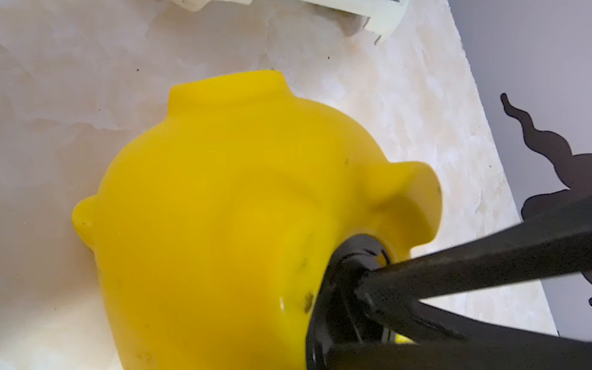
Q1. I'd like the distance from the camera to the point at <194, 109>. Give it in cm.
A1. 11.0 centimetres

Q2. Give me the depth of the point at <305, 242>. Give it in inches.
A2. 3.6 inches

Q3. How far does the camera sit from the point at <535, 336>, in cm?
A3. 8.1 centimetres

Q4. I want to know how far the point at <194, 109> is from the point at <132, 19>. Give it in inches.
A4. 4.0 inches

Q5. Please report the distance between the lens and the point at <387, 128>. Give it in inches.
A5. 11.9 inches

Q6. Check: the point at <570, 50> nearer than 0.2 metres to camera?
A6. no

